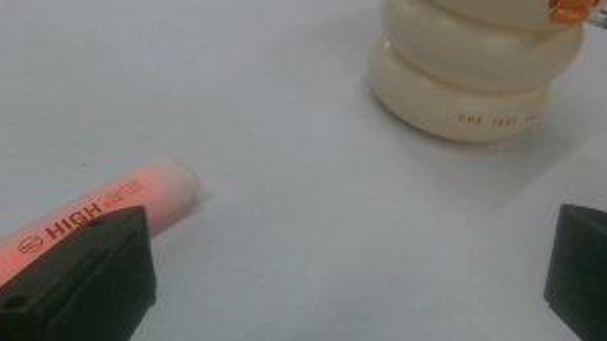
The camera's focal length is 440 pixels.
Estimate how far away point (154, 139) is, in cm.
21.1
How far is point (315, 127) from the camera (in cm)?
23.3
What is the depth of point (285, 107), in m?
0.242
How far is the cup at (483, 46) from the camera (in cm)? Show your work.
Physical size ≈ 9.7 cm
Opposite edges: (375, 46), (579, 46)
Size in the image = 579 - 375 = 204 px
Depth = focal length × physical size / size in the image = 440 × 9.7 / 204 = 20.9 cm
